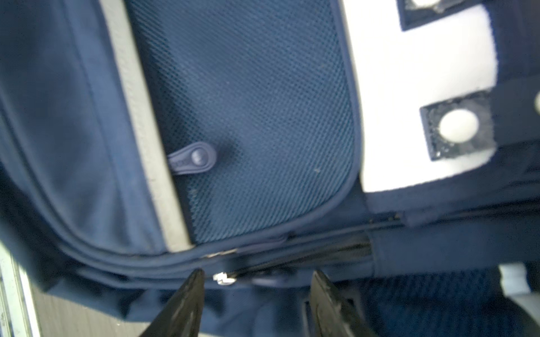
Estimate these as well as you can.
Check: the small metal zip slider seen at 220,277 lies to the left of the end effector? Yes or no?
yes
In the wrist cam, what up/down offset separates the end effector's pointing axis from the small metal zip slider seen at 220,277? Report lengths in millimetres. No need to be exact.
9mm down
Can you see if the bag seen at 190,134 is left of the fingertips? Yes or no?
yes
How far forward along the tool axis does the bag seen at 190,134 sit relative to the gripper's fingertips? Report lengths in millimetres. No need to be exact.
approximately 24mm
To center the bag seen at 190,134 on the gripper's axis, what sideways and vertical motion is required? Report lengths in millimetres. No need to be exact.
31mm left; 61mm up
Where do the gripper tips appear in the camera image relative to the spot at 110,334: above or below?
above
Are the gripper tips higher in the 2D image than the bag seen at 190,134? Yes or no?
no
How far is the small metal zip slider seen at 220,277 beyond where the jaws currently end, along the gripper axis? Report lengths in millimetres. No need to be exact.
approximately 7mm
